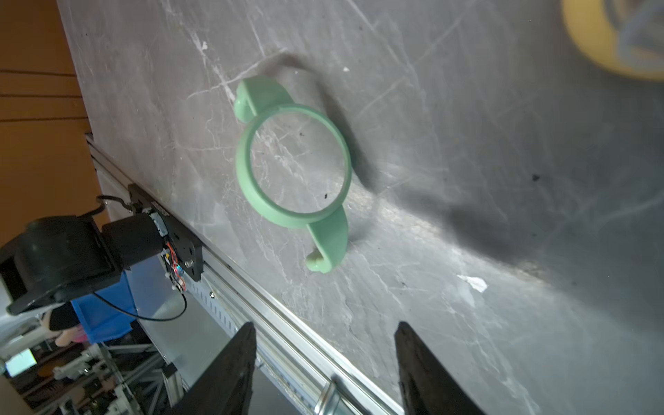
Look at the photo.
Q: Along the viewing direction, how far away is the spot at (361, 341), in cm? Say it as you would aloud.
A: Nineteen centimetres
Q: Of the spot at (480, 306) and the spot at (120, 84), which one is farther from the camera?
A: The spot at (120, 84)
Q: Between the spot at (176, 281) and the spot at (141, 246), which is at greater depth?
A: The spot at (176, 281)
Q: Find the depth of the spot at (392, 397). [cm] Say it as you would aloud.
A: Nineteen centimetres
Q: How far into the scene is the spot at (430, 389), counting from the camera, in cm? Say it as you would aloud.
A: Six centimetres
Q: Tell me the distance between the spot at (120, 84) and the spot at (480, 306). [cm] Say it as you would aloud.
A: Forty-five centimetres
